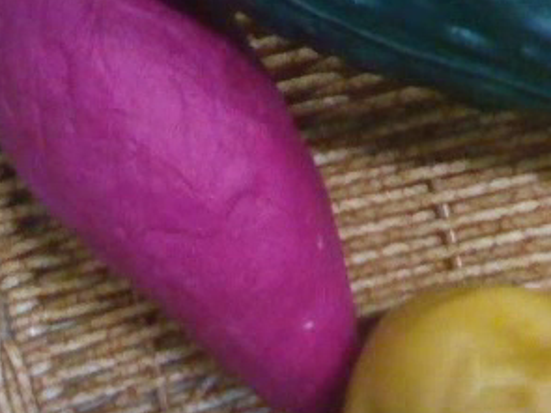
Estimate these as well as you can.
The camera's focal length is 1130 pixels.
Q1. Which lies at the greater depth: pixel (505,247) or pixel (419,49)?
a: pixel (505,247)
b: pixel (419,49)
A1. a

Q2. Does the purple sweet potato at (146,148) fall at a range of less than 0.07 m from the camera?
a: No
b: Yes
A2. a

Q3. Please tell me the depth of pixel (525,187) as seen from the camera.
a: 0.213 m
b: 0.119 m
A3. a

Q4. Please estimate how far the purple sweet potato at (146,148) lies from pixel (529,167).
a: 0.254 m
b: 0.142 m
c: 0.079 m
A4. c

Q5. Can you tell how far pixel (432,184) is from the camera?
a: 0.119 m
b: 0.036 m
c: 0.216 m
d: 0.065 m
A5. c

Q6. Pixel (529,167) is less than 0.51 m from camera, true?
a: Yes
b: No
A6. a

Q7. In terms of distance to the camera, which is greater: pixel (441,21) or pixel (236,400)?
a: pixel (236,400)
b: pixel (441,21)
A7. a

